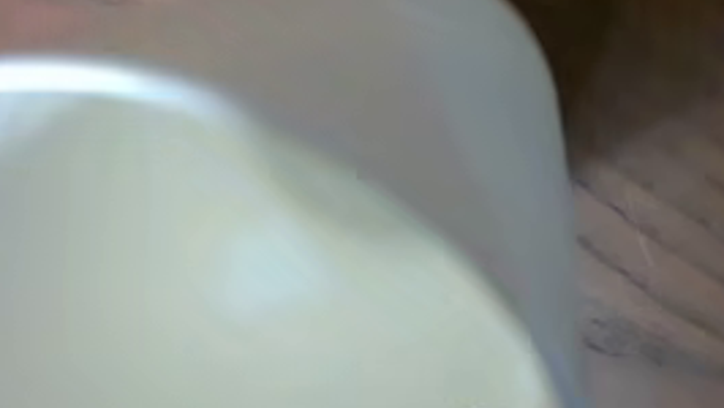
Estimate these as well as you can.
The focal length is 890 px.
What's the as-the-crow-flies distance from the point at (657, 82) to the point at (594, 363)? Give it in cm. Around 5.9cm, point to point.
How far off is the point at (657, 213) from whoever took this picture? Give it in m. About 0.151m.
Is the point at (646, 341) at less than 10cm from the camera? Nope.
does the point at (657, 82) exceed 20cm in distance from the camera Nope.
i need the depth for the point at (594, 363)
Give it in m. The camera is 0.169m from the point at (594, 363).
